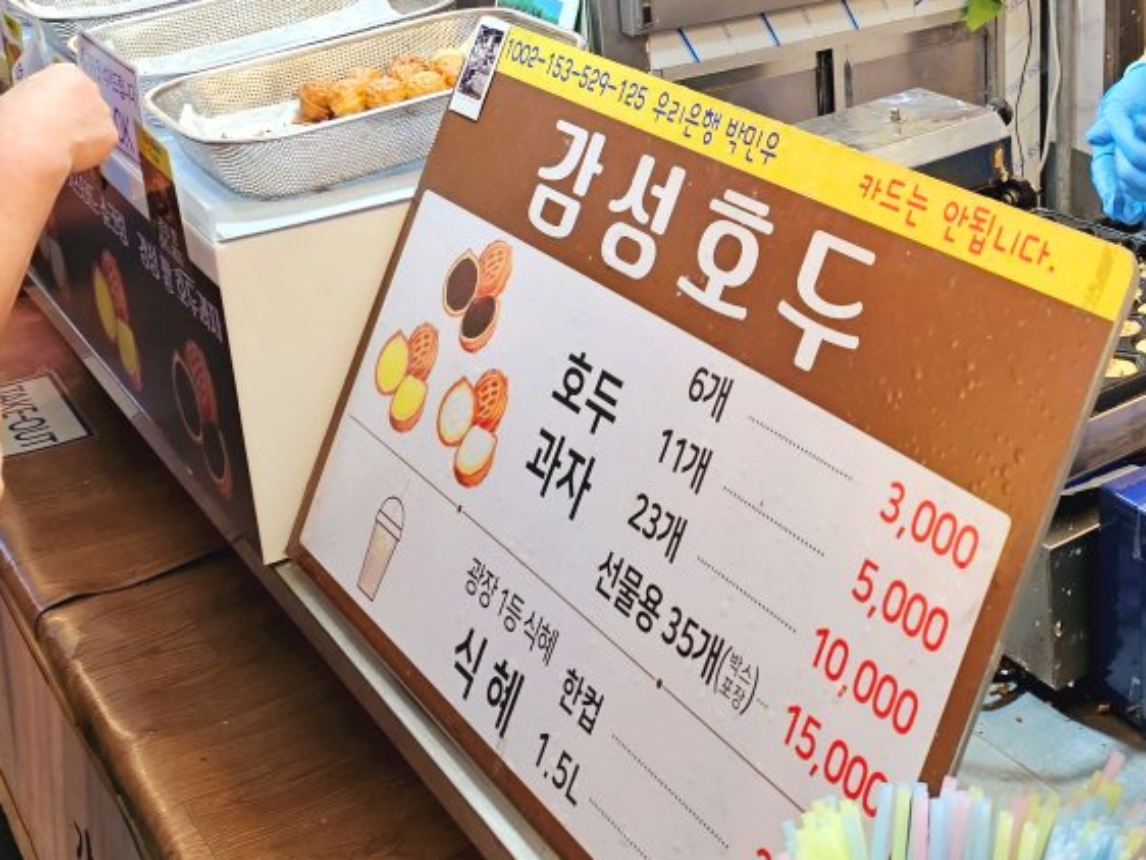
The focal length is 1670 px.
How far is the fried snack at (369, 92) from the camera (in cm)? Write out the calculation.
Opposite edges: (295, 110), (463, 62)
Physical size ≈ 19.1 cm
Size in the image = √((463 − 295)² + (110 − 62)²) = 175 px
Distance = focal length × physical size / size in the image = 1670 × 19.1 / 175 = 182.3 cm
